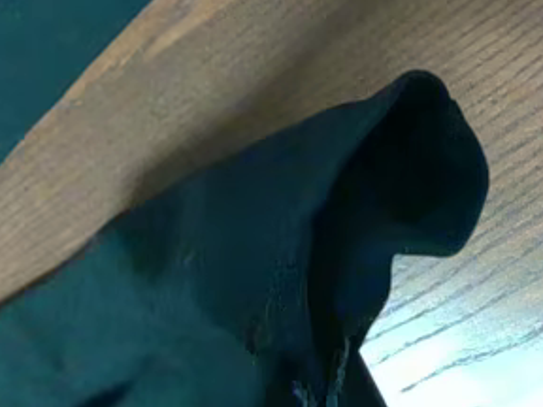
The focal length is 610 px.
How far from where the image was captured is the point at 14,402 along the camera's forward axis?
287 mm

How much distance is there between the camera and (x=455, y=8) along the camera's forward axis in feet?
0.69

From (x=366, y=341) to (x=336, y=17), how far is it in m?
0.12

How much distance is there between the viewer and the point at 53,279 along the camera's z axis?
10.76 inches

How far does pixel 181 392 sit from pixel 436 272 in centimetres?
11.5

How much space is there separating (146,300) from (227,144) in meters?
0.07

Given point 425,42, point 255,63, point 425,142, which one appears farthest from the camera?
point 255,63

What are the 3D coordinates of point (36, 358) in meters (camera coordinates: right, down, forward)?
(-0.102, 0.068, 0.280)

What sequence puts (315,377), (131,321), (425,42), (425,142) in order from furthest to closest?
1. (131,321)
2. (425,42)
3. (425,142)
4. (315,377)

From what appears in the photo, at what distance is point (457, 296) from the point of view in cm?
22.3

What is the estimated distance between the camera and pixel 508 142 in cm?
21.0

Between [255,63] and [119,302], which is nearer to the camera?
[255,63]

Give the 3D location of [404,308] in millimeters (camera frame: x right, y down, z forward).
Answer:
(51, 39, 229)

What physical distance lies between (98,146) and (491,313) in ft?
0.56

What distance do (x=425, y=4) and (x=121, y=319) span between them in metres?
0.17

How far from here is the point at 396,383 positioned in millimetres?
234

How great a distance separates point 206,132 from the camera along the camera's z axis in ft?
0.81

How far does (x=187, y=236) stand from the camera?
243 millimetres

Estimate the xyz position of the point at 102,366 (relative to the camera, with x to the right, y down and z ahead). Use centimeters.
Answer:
(-7.1, 6.9, 26.9)

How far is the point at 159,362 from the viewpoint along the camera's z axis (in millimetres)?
259

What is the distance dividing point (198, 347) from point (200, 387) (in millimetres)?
17

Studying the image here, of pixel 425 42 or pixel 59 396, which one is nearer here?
pixel 425 42

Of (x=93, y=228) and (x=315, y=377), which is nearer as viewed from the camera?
(x=315, y=377)
